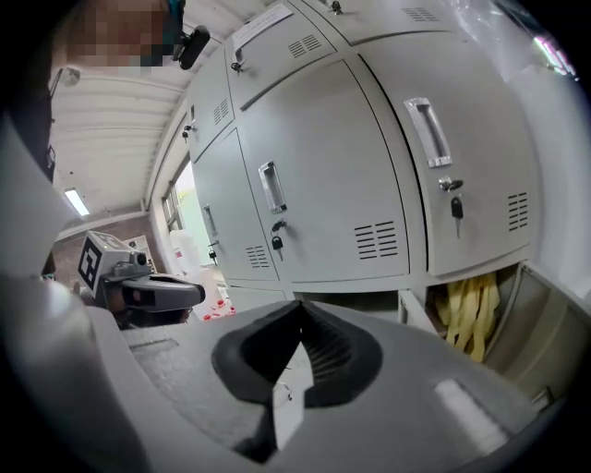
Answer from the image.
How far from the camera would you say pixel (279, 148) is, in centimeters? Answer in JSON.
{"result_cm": 26.3}
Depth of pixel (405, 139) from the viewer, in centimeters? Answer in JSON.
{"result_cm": 16.2}
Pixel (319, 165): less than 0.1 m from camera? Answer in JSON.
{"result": false}
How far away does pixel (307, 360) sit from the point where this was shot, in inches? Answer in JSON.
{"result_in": 15.8}
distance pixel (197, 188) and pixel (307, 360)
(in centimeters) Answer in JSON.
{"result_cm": 75.4}
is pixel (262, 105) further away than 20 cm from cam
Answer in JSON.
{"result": true}
